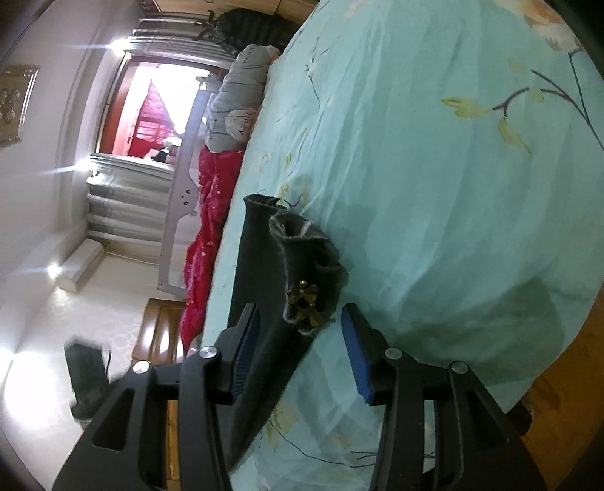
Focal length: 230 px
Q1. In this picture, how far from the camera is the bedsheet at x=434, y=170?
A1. Close to 2.8 inches.

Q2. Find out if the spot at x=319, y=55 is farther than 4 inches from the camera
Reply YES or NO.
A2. YES

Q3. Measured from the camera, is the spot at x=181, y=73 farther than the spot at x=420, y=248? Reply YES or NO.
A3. YES

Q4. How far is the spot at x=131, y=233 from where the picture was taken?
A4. I'd say 83.1 inches.

